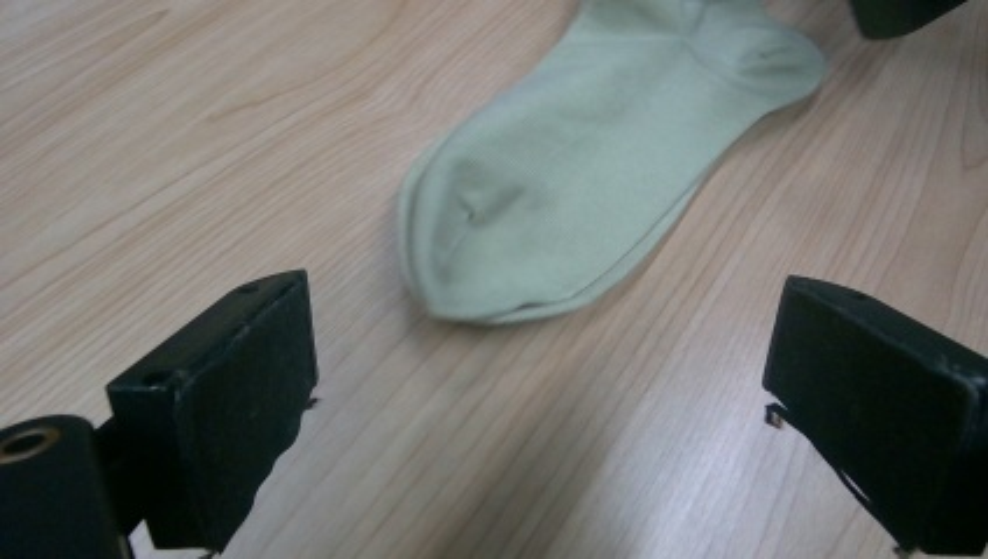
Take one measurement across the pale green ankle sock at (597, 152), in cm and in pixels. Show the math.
Actual size ≈ 7.6 cm
Opposite edges: (524, 76), (667, 226)
Size in the image = √((667 - 524)² + (226 - 76)²) = 207 px
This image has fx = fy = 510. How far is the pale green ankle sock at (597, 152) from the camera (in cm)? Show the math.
Depth = focal length × actual size / size in the image = 510 × 7.6 / 207 = 18.7 cm
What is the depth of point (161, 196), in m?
0.17
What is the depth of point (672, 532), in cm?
13.1
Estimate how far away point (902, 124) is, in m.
0.20
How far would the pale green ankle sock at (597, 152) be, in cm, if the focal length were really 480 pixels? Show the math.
Depth = focal length × actual size / size in the image = 480 × 7.6 / 207 = 17.6 cm
